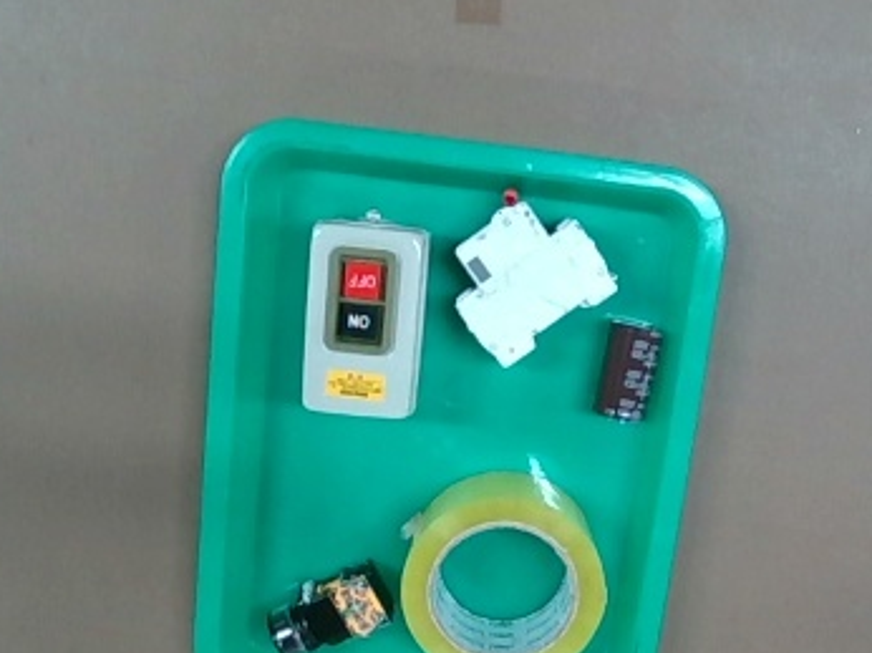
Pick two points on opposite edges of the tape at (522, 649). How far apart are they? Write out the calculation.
Real span ≈ 10.8 cm
Edges: (404, 578), (603, 578)
Span in pixels = 603 − 404 = 199 px
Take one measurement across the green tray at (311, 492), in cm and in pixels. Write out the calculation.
Real span ≈ 26.4 cm
Edges: (208, 407), (689, 463)
Span in pixels = √((689 − 208)² + (463 − 407)²) = 484 px
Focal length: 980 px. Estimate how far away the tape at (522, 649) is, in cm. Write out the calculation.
Depth = focal length × real span ÷ span in pixels = 980 × 10.8 ÷ 199 = 53.2 cm
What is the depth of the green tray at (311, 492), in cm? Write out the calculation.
Depth = focal length × real span ÷ span in pixels = 980 × 26.4 ÷ 484 = 53.5 cm
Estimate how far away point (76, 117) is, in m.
0.52
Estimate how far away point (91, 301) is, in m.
0.54
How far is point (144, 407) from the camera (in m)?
0.56
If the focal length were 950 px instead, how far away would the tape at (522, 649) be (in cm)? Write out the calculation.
Depth = focal length × real span ÷ span in pixels = 950 × 10.8 ÷ 199 = 51.6 cm
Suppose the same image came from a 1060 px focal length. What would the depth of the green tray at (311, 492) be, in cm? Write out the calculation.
Depth = focal length × real span ÷ span in pixels = 1060 × 26.4 ÷ 484 = 57.8 cm
